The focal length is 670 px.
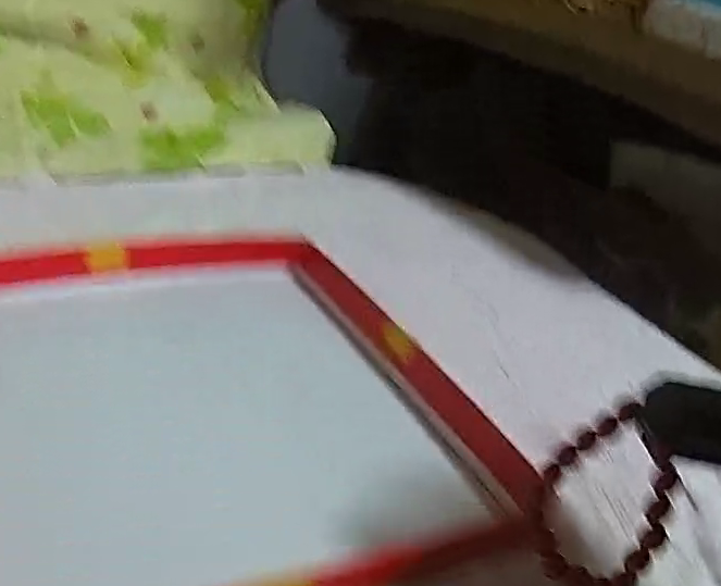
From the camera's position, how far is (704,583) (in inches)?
11.13

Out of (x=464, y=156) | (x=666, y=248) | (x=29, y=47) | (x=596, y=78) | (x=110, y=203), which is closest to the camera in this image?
(x=110, y=203)

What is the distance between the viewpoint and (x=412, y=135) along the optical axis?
3.926ft

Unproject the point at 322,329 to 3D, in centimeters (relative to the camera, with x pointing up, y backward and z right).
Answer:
(-2.2, -40.7, -2.3)

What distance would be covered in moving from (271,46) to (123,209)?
23.64 inches

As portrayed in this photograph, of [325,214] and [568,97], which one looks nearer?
[325,214]

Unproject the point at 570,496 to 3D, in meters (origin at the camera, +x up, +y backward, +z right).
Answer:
(-0.105, -0.329, 0.112)

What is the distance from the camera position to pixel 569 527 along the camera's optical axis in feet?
0.994

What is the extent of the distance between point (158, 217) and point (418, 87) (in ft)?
2.436

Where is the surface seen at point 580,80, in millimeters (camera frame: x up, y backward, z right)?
(227, -641, 218)

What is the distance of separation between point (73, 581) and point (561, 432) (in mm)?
286

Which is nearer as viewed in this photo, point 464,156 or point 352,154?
point 464,156

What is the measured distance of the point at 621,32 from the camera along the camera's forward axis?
563 mm

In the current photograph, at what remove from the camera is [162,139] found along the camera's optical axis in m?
0.670

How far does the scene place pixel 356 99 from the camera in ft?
3.834

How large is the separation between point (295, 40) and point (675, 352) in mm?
798

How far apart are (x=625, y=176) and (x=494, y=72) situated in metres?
0.343

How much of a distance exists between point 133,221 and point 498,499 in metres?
0.368

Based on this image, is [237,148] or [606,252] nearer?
[237,148]

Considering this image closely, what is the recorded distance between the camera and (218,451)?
0.289 m

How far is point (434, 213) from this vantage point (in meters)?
0.696

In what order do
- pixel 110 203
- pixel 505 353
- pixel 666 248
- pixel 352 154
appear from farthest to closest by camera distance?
pixel 352 154, pixel 666 248, pixel 110 203, pixel 505 353

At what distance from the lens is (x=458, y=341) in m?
0.449
